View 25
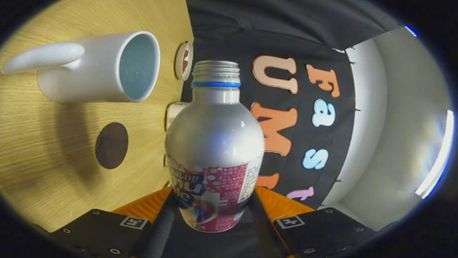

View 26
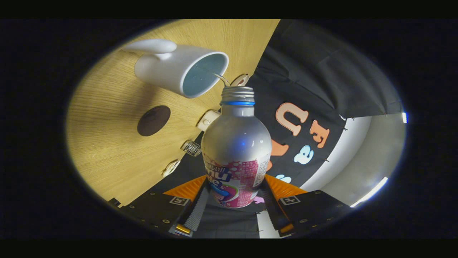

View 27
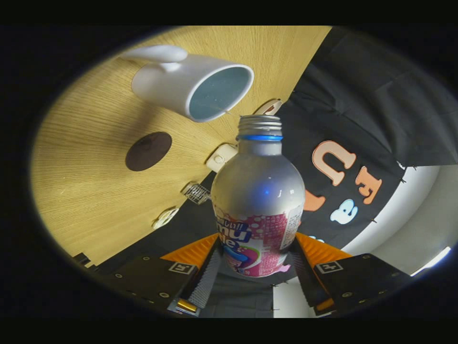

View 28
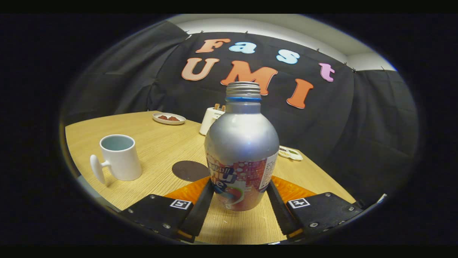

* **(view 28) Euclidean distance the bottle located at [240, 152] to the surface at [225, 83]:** 35.1 inches
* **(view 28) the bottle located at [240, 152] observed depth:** 3.4 inches
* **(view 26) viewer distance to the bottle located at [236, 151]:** 3.4 inches
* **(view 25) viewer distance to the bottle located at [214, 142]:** 3.4 inches
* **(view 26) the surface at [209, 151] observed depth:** 3.8 inches
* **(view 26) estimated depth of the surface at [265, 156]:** 3.8 inches
